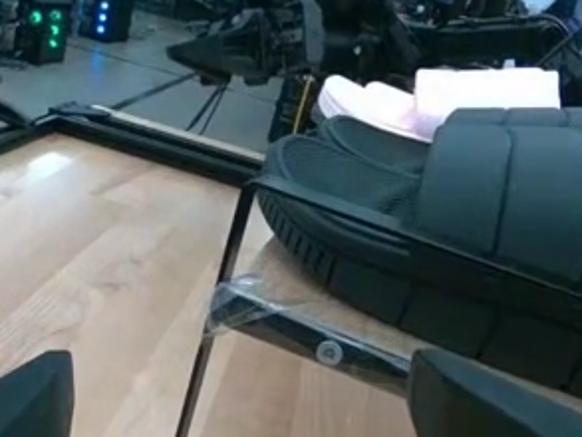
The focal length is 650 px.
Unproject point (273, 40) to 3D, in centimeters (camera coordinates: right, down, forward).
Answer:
(-1.9, -15.9, 59.6)

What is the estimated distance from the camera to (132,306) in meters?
0.440

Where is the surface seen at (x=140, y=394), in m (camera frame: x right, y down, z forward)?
(-0.087, 0.101, 0.356)

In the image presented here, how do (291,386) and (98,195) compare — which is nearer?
(291,386)

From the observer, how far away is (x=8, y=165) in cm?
62.0

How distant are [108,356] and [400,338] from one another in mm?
244

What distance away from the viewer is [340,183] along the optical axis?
0.219 meters

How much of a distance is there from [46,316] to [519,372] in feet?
1.012

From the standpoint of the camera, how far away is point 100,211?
57.8 centimetres

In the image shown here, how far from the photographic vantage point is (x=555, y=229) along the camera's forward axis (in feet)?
0.570

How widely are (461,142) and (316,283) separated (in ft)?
0.193

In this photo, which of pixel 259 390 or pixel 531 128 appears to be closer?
pixel 531 128

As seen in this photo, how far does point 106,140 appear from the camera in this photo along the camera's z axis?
78.3cm

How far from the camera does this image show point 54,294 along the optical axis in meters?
0.426

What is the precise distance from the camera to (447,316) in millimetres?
184

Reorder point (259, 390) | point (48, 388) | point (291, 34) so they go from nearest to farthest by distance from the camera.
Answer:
1. point (48, 388)
2. point (259, 390)
3. point (291, 34)

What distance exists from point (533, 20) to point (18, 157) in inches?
22.61

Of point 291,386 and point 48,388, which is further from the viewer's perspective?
point 291,386

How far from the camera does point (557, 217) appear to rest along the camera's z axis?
175 millimetres

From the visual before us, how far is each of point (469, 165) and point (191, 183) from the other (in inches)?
21.68

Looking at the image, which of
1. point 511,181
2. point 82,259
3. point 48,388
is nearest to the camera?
point 48,388

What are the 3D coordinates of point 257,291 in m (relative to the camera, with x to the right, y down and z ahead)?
(-0.010, 0.021, 0.188)

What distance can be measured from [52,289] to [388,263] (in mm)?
316
